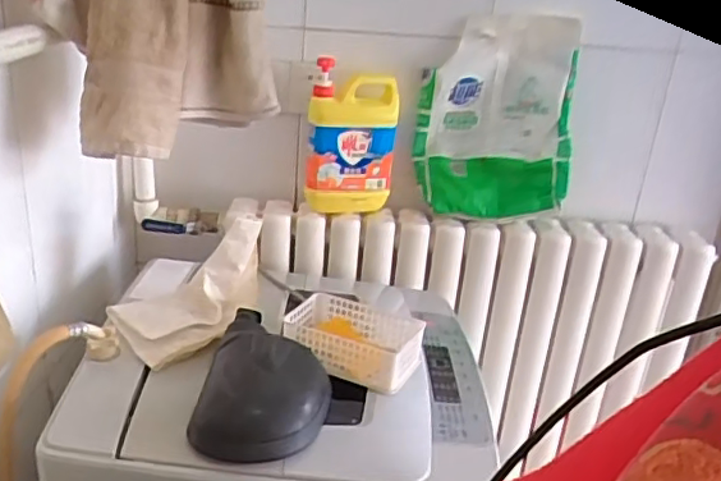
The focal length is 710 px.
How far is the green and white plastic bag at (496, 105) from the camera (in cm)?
115.1
